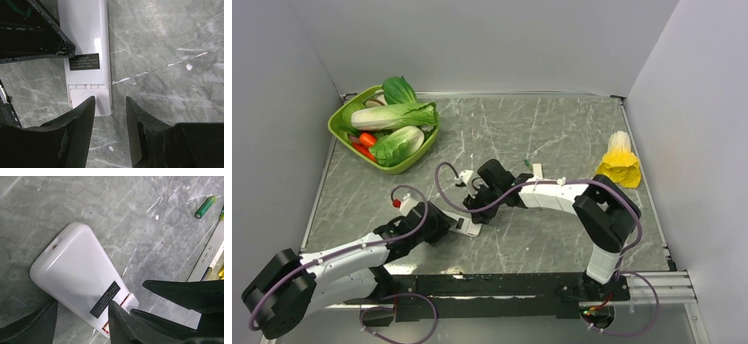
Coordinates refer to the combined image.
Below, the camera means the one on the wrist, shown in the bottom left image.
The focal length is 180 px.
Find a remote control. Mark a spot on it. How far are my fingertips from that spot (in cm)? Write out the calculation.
Where the fingertips would meet: pixel (81, 302), depth: about 14.9 cm
Remote control: pixel (80, 275), depth: about 13.5 cm
Ahead = object depth - fingertip depth = 13.5 - 14.9 = -1.4 cm
Right of the fingertips: about 0.0 cm
Down from the fingertips: about -2.2 cm
Straight-line distance = sqrt(ahead^2 + right^2 + down^2) = sqrt((-1.4)^2 + 0.0^2 + (-2.2)^2) = 2.6 cm
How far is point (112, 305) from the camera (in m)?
0.127
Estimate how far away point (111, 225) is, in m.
0.160
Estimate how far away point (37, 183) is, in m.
0.106
